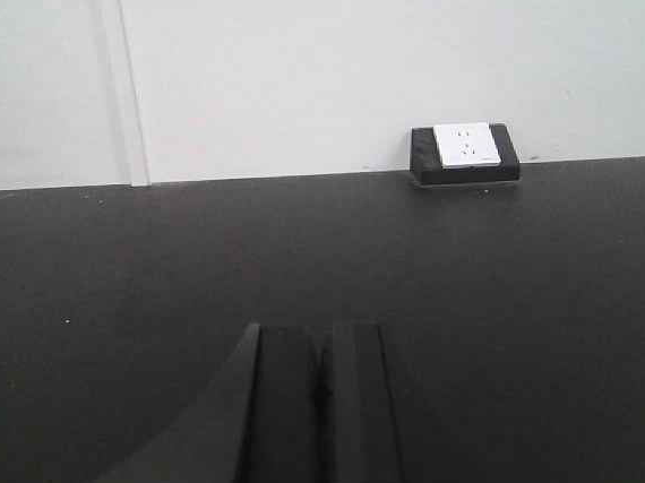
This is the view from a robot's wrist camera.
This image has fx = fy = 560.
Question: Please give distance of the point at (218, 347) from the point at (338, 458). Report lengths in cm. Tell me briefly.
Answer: Best guess: 37.7 centimetres.

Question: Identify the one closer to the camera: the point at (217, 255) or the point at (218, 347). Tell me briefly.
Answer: Should be the point at (218, 347).

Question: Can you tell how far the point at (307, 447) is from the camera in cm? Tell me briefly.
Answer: About 8.5 centimetres.

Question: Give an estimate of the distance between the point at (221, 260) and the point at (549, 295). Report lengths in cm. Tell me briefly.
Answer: Around 32.4 centimetres, point to point.

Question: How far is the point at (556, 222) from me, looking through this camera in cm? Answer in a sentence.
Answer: It's 66.7 centimetres away.

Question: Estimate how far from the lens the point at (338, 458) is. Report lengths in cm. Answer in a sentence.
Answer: I'd estimate 7.9 centimetres.

